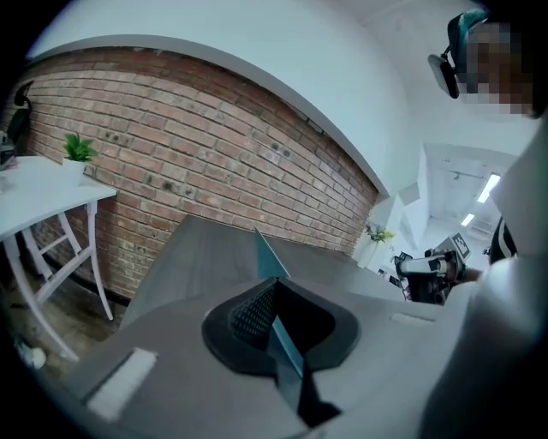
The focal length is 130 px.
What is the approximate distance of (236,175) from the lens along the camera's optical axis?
0.551 meters

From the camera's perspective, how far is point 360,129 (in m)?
0.609

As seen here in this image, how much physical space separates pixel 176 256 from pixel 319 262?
0.576 m

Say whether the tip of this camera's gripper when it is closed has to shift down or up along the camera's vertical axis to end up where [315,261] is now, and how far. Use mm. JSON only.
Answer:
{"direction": "down", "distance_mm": 164}

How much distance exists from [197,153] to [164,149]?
142 millimetres

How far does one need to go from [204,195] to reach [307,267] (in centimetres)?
53.2

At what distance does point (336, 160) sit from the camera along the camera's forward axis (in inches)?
29.76

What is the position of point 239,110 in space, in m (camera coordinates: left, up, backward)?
(0.161, 0.475, -0.469)

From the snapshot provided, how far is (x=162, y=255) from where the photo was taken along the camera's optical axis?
221 millimetres

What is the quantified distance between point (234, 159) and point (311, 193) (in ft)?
1.515

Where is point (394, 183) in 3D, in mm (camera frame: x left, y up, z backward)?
(-1100, 313, -927)

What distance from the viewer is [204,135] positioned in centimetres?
44.7

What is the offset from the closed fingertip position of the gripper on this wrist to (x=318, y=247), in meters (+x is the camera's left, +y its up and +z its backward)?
(-0.299, -0.167, -0.781)

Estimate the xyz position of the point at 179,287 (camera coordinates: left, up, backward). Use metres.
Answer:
(0.165, -0.122, -0.176)

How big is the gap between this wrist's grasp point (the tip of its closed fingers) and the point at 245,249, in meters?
0.356

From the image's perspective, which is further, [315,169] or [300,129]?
[315,169]

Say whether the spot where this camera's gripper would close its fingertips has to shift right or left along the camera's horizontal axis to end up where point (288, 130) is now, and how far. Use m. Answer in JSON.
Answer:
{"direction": "right", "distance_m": 0.056}

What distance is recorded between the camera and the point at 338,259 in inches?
30.82

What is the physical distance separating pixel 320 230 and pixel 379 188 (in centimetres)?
69.5

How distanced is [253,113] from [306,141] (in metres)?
0.312

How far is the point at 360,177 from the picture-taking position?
0.904 metres

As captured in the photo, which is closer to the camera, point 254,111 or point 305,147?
point 254,111

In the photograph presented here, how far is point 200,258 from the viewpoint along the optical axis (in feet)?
0.937

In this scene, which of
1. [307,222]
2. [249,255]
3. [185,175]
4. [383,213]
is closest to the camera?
[249,255]

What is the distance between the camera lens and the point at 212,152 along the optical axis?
0.483 m

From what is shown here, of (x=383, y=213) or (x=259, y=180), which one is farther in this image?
(x=383, y=213)

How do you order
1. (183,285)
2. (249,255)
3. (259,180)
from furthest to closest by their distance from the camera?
1. (259,180)
2. (249,255)
3. (183,285)
